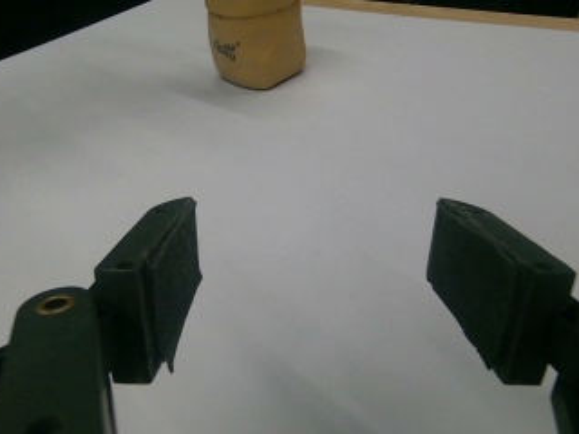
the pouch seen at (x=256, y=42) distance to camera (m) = 0.30
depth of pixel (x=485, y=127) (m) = 0.24
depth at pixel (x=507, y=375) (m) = 0.08
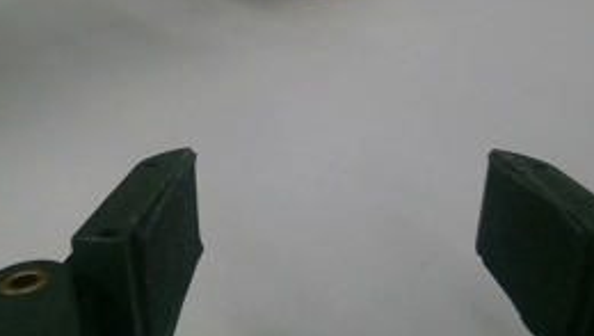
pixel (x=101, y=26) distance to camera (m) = 0.31
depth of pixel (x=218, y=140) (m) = 0.22
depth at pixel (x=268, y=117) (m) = 0.23
